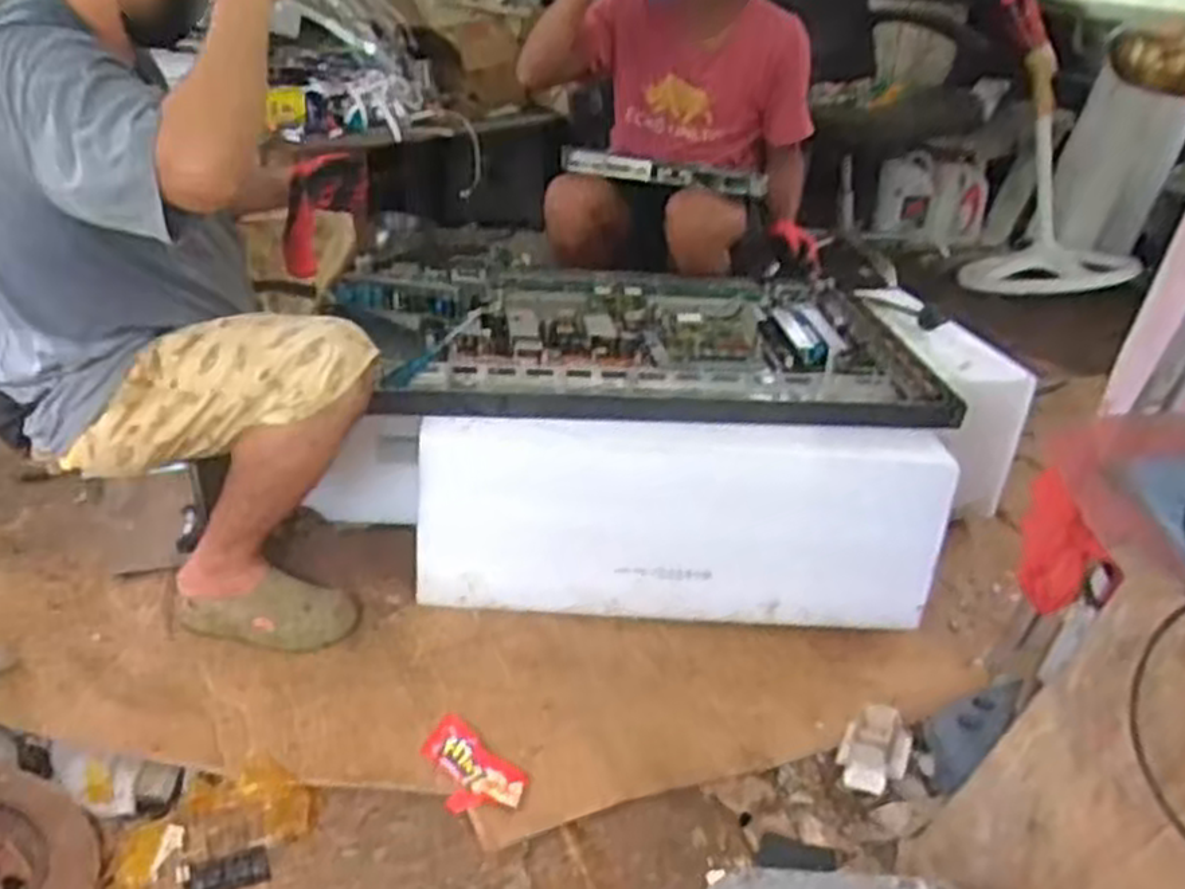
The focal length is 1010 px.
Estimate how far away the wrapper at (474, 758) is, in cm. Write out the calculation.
Endpoints: (430, 733), (516, 808)
Physical size ≈ 14.2 cm
Size in the image = sqrt((516 - 430)^2 + (808 - 733)^2) = 114 px
Depth = focal length * physical size / size in the image = 1010 * 14.2 / 114 = 125.8 cm
